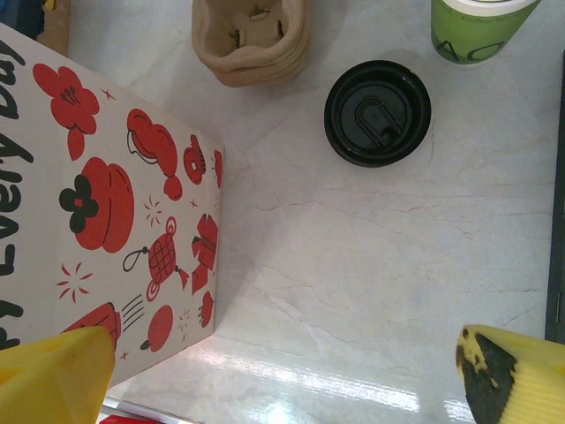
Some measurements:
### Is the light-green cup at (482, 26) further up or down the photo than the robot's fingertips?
Up

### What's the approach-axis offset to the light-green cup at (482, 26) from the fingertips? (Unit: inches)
8.4

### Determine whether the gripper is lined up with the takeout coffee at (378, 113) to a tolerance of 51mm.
No

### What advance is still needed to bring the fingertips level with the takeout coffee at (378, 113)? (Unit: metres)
0.257

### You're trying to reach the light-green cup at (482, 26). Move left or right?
right

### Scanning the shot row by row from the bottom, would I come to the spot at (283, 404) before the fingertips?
Yes

